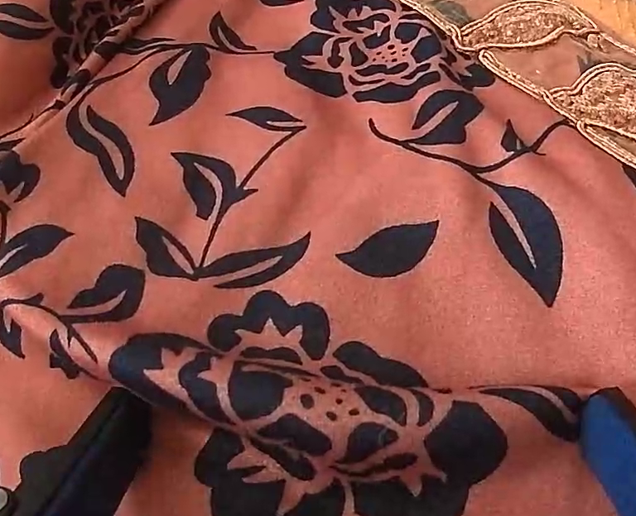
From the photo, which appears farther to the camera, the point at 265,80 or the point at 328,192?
the point at 265,80

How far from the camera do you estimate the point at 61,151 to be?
0.13 m

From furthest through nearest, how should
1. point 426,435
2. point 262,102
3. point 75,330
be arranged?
point 262,102 > point 75,330 > point 426,435

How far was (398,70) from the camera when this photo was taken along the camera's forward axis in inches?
5.89

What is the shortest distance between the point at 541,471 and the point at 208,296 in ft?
0.26

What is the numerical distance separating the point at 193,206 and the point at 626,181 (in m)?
0.12

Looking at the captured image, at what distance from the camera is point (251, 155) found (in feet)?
0.44

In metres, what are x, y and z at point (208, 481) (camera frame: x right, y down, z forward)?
(-0.022, 0.044, 0.092)

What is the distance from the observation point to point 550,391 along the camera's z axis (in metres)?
0.09

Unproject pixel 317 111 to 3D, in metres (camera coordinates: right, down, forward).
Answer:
(0.000, -0.042, 0.142)

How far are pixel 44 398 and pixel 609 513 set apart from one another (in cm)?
12.8

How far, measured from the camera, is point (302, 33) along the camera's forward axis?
6.48 inches

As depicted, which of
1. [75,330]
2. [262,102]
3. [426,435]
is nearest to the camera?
[426,435]

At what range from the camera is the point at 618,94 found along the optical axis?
0.462 feet

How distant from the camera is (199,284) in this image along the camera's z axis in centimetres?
11.7

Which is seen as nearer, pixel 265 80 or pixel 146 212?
pixel 146 212

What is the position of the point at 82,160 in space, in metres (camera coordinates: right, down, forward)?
(-0.068, -0.027, 0.133)

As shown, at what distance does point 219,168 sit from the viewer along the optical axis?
0.13 m

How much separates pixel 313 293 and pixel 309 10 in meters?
0.11

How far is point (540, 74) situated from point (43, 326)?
0.534 ft

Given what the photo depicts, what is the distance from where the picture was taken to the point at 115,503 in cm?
8.6

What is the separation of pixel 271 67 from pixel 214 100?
22 mm

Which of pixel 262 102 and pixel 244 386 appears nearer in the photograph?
pixel 244 386
